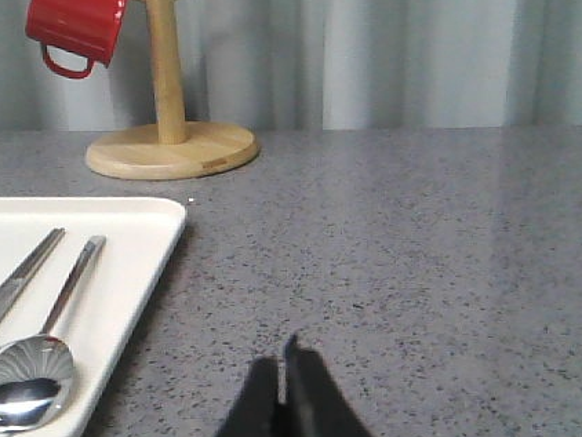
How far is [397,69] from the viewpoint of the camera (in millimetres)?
657

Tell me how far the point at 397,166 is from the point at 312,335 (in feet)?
0.882

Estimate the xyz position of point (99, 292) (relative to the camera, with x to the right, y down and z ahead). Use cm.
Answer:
(-10.2, 4.0, 36.1)

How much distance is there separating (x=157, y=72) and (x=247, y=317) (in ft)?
0.985

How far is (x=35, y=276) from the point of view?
1.255 feet

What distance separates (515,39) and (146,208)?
0.386 meters

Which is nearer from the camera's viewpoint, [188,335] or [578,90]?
[188,335]

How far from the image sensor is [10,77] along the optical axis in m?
0.687

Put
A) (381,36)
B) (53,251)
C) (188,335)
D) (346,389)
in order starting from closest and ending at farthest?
1. (346,389)
2. (188,335)
3. (53,251)
4. (381,36)

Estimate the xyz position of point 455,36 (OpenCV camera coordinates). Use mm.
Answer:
(154, -170, 640)

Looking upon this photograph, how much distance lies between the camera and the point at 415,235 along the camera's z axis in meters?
0.428

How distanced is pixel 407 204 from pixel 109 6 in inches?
10.47

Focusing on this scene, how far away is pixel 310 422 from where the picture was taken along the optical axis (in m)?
0.089

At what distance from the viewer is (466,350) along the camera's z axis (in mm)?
307

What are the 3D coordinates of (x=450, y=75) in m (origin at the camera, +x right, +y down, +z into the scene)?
(0.152, -0.137, 0.654)

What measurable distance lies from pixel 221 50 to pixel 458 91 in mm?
232

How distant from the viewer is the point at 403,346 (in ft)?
1.019

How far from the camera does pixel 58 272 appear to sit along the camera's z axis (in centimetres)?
38.5

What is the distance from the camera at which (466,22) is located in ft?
2.080

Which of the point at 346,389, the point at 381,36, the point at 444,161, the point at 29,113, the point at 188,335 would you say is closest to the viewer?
the point at 346,389

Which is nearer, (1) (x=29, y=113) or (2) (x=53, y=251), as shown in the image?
(2) (x=53, y=251)

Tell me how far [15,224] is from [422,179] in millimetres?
296

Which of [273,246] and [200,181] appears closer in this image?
[273,246]
